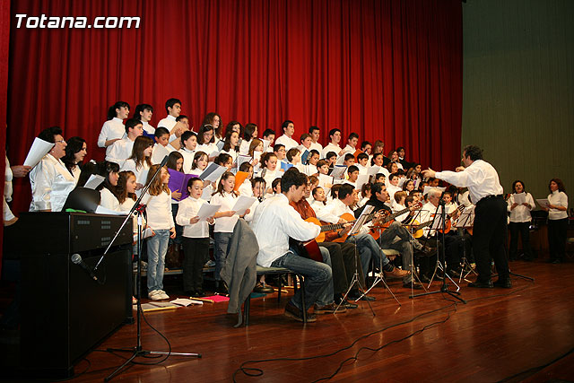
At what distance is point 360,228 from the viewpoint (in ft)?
16.2

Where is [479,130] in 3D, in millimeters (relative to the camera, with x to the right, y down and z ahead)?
(5324, -1688, 13062)

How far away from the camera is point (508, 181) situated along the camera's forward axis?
12.5 meters

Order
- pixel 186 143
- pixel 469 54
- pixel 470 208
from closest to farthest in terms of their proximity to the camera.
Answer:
pixel 186 143 → pixel 470 208 → pixel 469 54

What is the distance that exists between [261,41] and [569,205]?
8601mm

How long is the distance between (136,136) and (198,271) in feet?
5.93

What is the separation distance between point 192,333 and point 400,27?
10205mm

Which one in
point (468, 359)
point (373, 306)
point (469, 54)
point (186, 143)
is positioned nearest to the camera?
point (468, 359)

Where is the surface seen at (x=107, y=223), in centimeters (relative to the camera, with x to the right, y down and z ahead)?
(-116, 21, 305)

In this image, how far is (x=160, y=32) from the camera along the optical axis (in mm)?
7742

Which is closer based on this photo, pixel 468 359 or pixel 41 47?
pixel 468 359

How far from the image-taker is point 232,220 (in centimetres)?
562

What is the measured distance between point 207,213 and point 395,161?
214 inches

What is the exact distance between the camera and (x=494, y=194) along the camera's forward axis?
5777mm

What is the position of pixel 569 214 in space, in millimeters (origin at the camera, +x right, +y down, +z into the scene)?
(6280, 518, 10477)

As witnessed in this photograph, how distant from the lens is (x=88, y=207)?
3.27 meters

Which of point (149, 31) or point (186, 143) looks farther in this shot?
point (149, 31)

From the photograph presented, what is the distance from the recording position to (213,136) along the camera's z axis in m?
6.73

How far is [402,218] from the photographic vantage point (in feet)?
22.7

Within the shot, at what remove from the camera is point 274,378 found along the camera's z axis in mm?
2600

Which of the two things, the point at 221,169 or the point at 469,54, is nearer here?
the point at 221,169

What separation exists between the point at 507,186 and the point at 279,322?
1040 centimetres

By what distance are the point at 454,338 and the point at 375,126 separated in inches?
318
